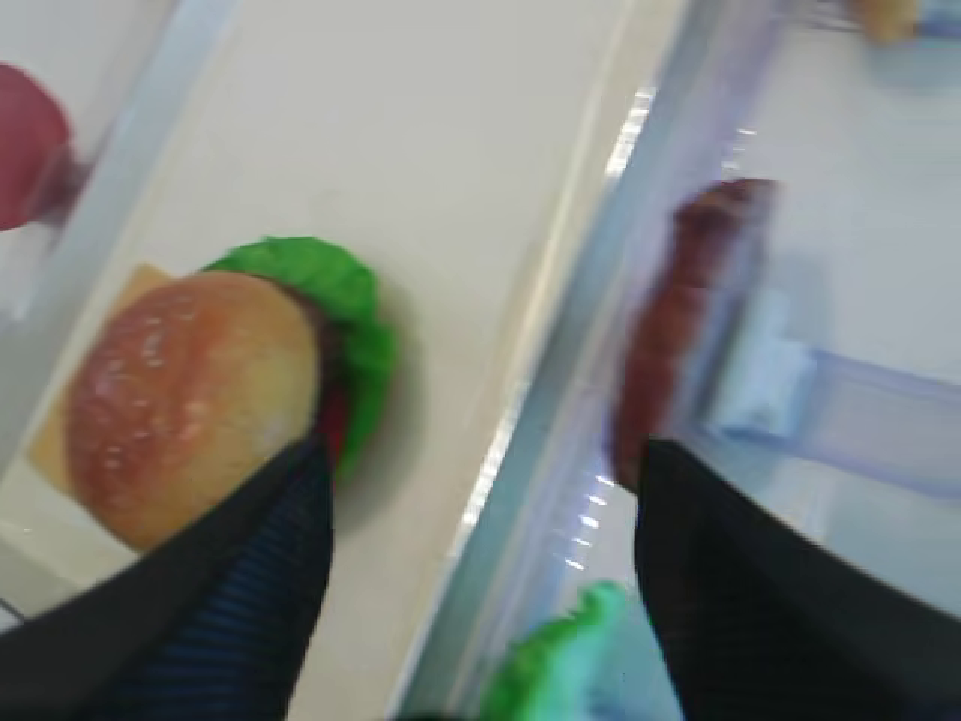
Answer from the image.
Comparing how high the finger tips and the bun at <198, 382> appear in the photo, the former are lower.
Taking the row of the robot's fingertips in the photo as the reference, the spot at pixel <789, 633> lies below it.
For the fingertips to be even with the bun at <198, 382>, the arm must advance 0.121 metres.
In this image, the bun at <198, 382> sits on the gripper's left.
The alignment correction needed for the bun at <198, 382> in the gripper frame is 0.095 metres left and 0.037 metres down.
